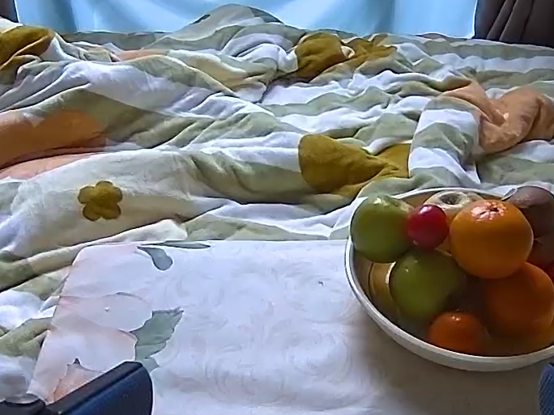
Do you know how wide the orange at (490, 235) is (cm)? 5.4
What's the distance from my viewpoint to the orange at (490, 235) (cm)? 37.8
